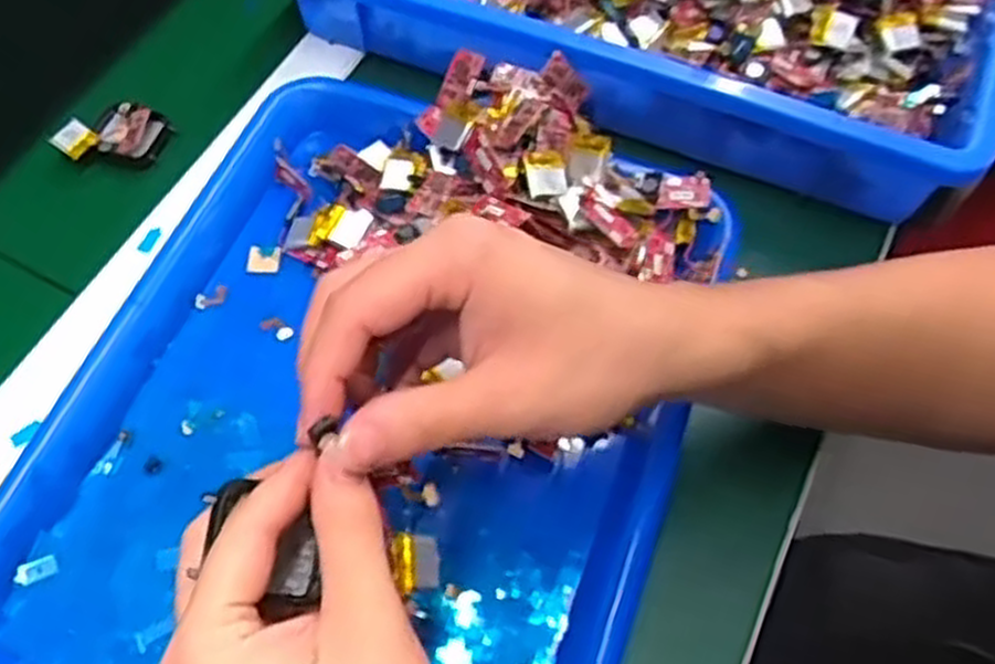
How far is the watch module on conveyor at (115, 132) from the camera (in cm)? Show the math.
Endpoints: (53, 133), (166, 143)
Actual size ≈ 6.5 cm
Apparent size = sqrt((166 - 53)^2 + (143 - 133)^2) = 113 px
Focal length ≈ 890 px
Distance from the camera = focal length * actual size / apparent size = 890 * 6.5 / 113 = 51.2 cm
